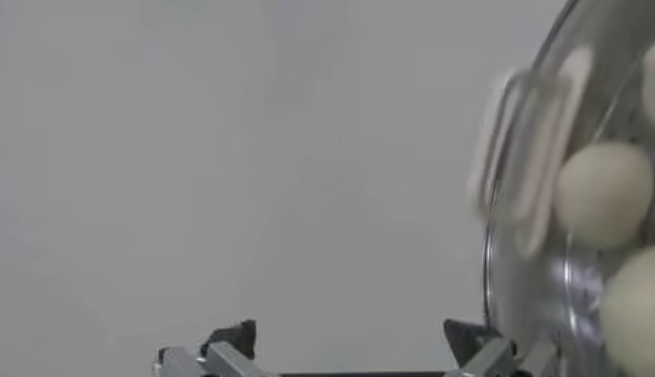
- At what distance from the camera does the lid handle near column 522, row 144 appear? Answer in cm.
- 37.8 cm
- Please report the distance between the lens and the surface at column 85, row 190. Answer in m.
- 0.620 m
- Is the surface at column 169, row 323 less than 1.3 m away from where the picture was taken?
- yes
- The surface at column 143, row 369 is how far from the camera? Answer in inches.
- 23.9 in
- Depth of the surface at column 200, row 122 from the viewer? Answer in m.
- 0.611 m
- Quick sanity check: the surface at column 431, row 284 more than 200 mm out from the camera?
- yes
